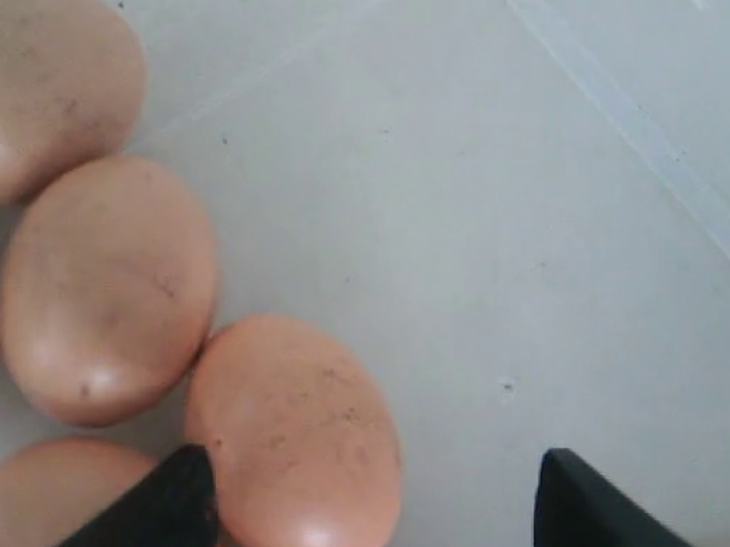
<question>In the wrist-mounted camera's picture, how far above or below the tool's aim does the brown eggs at 294,447 appear?</question>
<answer>Up: 0.6 cm</answer>
<question>What's the approach-axis offset to the brown eggs at 294,447 from the fingertips?</question>
<answer>0.7 cm</answer>
<question>How far is the brown eggs at 294,447 laterally from where the fingertips are?</question>
<answer>Left: 1.5 cm</answer>
